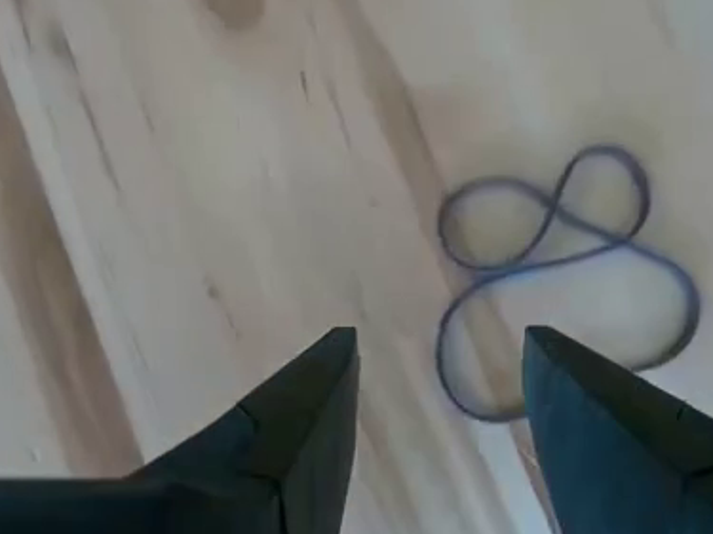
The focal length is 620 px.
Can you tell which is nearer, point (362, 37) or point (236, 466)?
point (236, 466)

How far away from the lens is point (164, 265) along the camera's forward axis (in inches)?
6.47

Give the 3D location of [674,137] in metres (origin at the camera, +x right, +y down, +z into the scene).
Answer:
(0.091, -0.037, 0.169)

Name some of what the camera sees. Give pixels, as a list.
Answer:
- dark rubber band [559,274]

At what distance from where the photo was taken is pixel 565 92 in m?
0.170

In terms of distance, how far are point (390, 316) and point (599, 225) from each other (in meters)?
0.063

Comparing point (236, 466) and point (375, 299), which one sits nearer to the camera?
point (236, 466)

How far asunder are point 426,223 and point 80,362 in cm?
9.7

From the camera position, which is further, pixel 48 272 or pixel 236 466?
pixel 48 272

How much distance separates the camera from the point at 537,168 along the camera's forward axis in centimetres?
16.8

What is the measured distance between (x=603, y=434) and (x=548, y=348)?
22mm

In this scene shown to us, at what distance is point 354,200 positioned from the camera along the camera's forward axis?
6.56 inches

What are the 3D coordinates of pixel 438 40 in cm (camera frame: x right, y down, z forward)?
(2.3, -6.4, 17.1)

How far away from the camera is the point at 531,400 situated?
99mm

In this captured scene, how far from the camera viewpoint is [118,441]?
0.160 meters

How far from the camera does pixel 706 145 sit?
0.555 feet

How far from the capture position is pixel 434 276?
0.165 meters

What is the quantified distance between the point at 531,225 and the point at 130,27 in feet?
0.403
